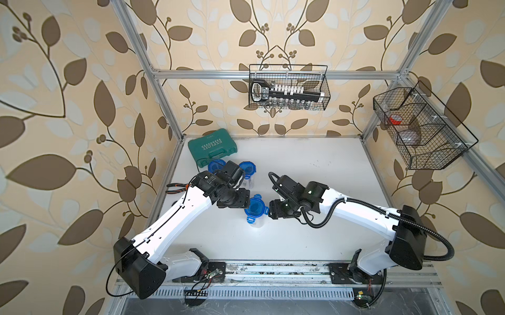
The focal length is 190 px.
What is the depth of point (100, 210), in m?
0.671
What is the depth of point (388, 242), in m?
0.512
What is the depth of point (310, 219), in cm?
64.2
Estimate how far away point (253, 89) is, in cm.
85.6
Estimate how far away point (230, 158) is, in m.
1.142
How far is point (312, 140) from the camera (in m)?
1.230
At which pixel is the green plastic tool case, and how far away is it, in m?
(218, 144), 1.132 m
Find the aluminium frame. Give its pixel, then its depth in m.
(157, 77), 0.952 m
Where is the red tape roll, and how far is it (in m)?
(395, 119), 0.827 m
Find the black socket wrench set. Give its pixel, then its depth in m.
(274, 95), 0.873 m
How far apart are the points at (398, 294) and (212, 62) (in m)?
1.220
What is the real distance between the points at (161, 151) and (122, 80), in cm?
41.3
